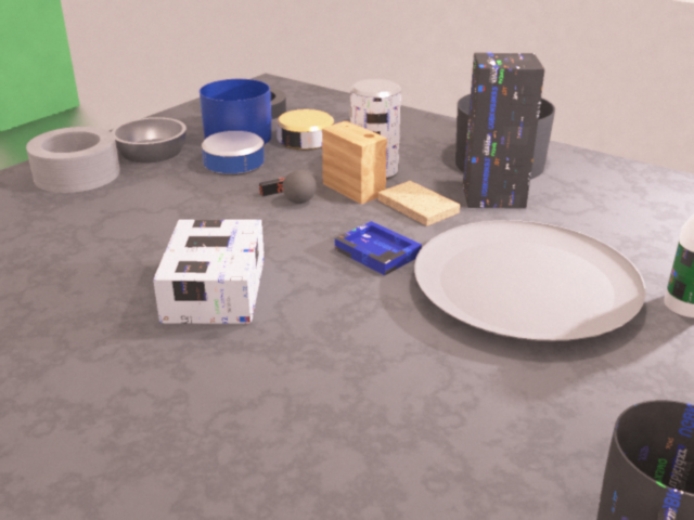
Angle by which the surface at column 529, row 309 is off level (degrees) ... 0
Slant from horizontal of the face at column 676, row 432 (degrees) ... 89
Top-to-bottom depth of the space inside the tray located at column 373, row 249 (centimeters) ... 0.8
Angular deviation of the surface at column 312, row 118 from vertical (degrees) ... 90
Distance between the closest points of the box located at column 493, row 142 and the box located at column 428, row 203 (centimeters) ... 1.9
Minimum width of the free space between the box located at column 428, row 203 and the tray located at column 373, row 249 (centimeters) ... 5.8
